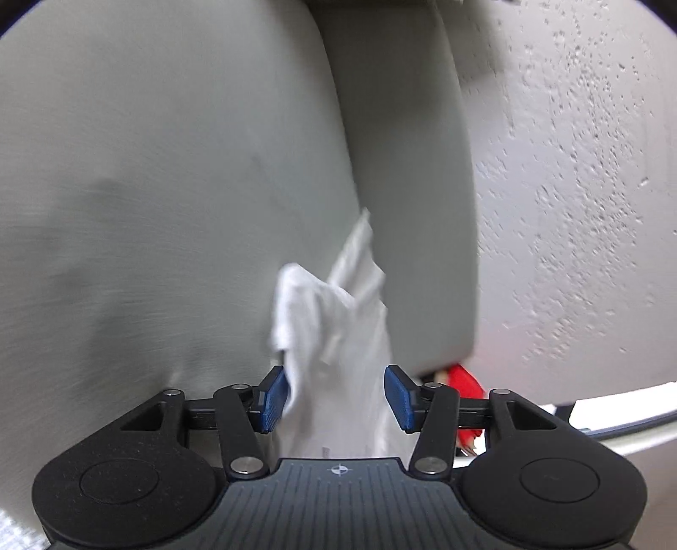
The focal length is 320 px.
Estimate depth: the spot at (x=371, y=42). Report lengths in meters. approx. 0.437 m
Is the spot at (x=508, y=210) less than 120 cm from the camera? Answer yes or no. yes
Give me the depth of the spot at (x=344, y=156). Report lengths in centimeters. approx. 45.7 cm
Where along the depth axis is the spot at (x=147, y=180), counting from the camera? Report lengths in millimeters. approx. 98 mm
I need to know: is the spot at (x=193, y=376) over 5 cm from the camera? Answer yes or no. yes
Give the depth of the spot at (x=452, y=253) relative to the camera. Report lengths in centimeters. approx. 64.6 cm
